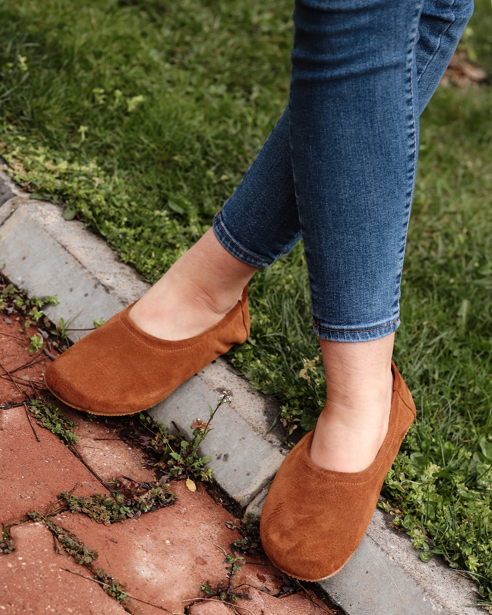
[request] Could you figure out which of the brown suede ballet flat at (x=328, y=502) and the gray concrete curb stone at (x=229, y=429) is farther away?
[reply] the gray concrete curb stone
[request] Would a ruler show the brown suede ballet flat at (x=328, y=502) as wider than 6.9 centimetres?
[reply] yes
